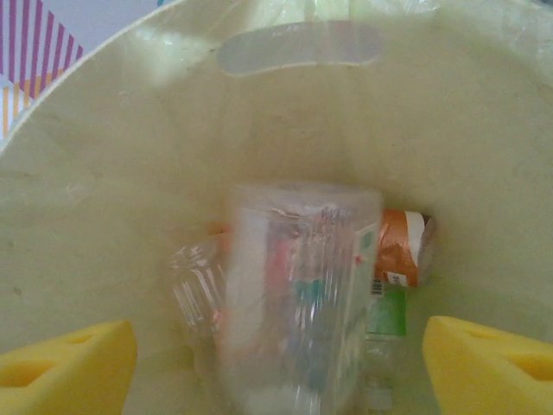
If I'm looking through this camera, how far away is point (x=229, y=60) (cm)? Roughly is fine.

18 cm

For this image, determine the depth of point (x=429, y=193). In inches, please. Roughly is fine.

9 in

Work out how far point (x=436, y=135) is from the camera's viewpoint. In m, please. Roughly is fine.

0.20 m

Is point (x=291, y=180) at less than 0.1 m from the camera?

nope

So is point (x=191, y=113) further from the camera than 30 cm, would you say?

nope

